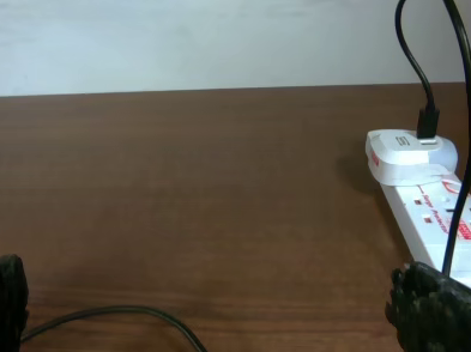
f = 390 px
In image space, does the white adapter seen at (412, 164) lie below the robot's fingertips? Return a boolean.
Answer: False.
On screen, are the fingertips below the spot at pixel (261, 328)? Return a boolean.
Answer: False.
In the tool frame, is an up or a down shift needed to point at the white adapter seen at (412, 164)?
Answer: For pointing at the white adapter seen at (412, 164), the required vertical shift in the tool frame is down.
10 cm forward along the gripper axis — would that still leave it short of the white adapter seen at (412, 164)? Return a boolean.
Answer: True
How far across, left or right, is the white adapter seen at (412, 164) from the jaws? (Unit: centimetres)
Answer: The lateral shift required before the jaws line up with the white adapter seen at (412, 164) is 16.8 cm right.
